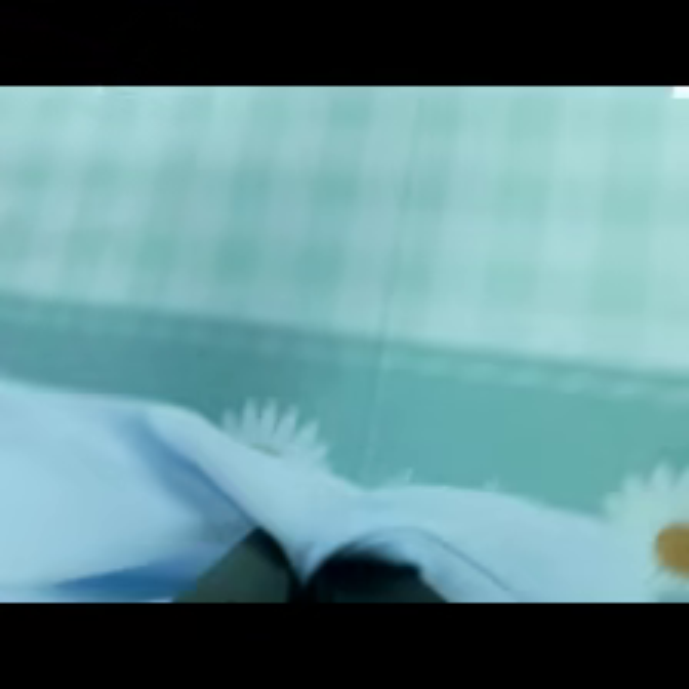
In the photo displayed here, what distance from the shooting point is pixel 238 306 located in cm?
60.1

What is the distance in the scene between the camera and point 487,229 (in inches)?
22.00

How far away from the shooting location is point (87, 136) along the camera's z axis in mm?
671

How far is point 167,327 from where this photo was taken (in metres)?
0.615

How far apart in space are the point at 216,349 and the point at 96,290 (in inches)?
5.27

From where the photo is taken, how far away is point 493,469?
51.4 cm

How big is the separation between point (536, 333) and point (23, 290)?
1.510 ft

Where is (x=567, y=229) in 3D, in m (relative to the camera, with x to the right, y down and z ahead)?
(0.206, -0.119, 0.543)

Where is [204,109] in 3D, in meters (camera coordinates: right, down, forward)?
(-0.086, -0.250, 0.642)

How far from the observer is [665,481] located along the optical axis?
48.0 cm

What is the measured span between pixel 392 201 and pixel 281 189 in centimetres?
9.7

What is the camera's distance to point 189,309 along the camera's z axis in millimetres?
612

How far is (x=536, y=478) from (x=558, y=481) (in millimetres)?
14

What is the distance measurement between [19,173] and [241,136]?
0.228 m

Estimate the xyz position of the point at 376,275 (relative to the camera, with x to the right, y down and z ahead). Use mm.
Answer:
(63, -89, 577)

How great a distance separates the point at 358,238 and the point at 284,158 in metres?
0.101

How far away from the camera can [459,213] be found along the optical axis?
56.7 centimetres

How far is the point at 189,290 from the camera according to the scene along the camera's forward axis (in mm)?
615
